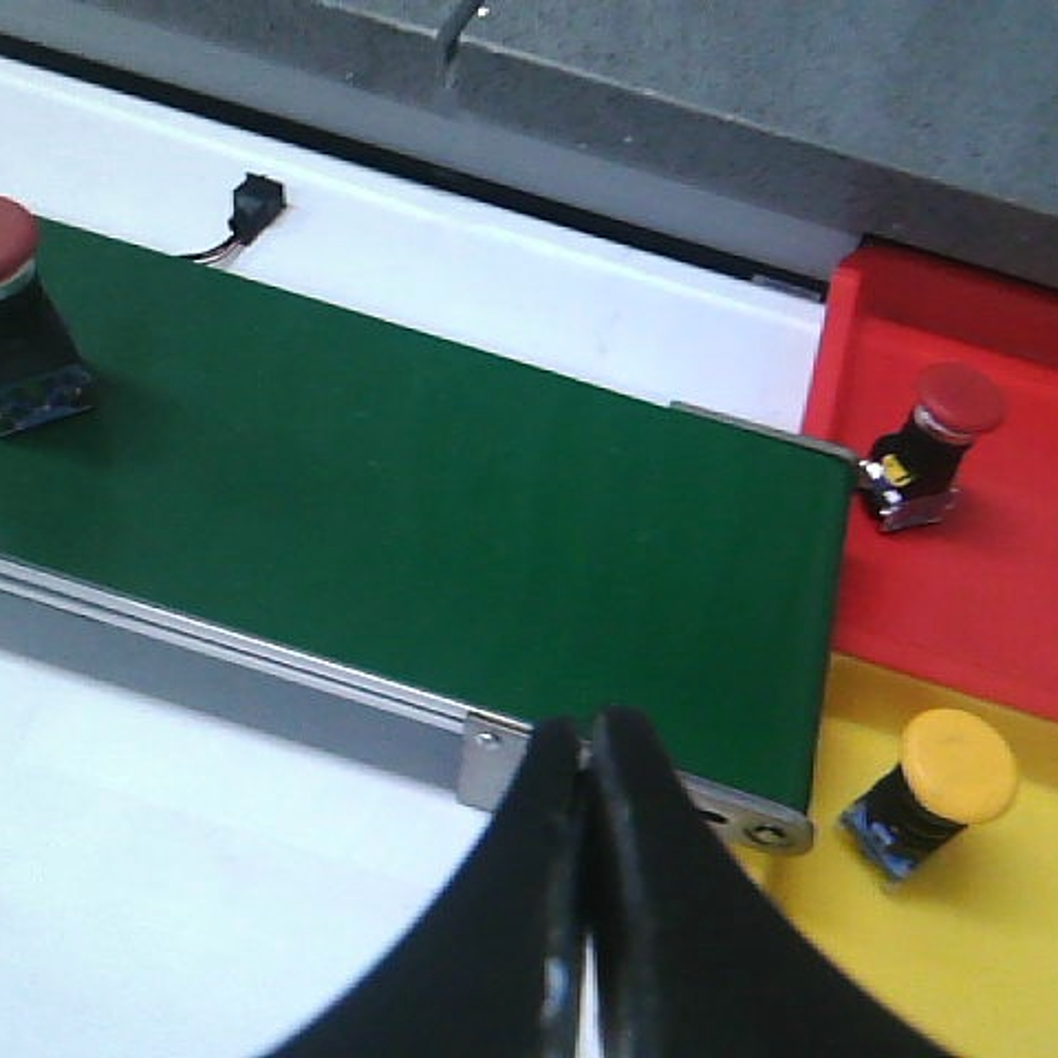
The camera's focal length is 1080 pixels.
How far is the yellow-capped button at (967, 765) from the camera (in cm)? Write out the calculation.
Actual size ≈ 3.6 cm
Endpoints: (902, 765), (1017, 765)
Size in the image = 1017 − 902 = 115 px
Distance from the camera = focal length × actual size ÷ size in the image = 1080 × 3.6 ÷ 115 = 33.8 cm
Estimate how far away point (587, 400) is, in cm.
42.2
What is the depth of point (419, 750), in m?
0.401
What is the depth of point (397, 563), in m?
0.367
